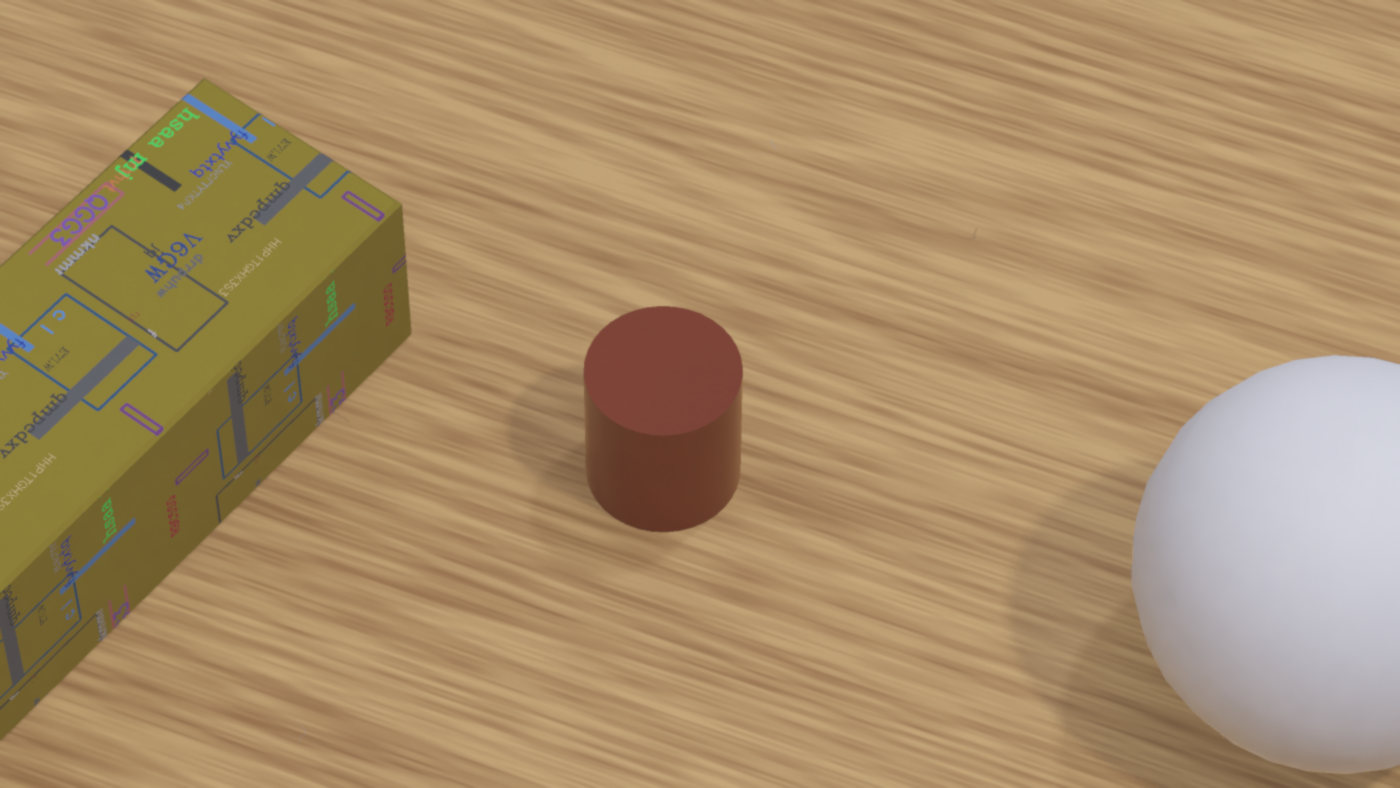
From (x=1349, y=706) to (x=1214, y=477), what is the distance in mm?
41

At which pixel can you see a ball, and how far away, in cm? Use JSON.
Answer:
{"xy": [1283, 564], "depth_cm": 73.0}

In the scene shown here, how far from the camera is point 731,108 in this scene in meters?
0.857

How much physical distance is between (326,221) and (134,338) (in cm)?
3.9

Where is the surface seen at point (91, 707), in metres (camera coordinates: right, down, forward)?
(-0.100, 0.052, 0.783)

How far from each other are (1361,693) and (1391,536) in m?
0.025

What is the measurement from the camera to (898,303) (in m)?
0.831

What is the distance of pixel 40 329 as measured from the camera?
0.779 meters

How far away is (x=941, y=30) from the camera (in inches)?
34.15

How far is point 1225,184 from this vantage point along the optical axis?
84.7cm

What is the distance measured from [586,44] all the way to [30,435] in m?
0.149

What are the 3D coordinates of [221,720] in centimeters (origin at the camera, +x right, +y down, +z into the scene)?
(-7.9, 5.4, 78.1)

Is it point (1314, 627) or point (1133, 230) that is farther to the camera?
point (1133, 230)

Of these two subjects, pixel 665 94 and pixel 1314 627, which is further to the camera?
pixel 665 94

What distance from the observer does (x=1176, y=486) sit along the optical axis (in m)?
0.747

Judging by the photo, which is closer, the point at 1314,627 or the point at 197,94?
the point at 1314,627

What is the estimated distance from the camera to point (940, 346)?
2.710 feet

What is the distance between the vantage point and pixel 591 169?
84.8 cm
